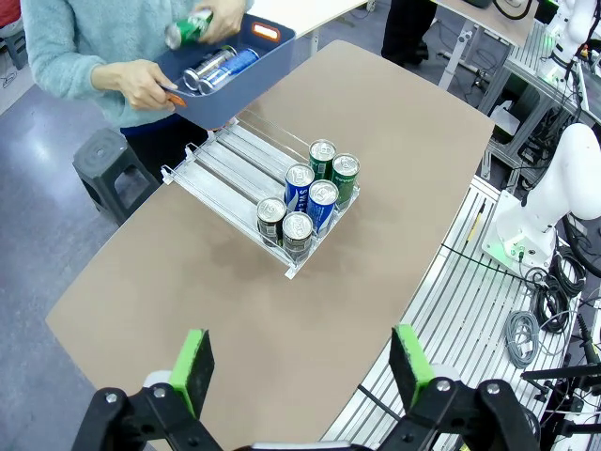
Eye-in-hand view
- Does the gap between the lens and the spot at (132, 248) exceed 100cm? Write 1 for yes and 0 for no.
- 0
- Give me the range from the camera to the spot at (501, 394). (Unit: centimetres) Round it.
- About 8cm from the camera.
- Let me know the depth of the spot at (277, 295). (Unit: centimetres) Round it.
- It's 64cm away.
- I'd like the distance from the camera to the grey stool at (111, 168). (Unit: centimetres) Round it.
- The camera is 132cm from the grey stool at (111, 168).
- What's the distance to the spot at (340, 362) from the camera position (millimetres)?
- That's 595mm.
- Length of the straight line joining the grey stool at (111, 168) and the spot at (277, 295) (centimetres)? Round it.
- My estimate is 112cm.
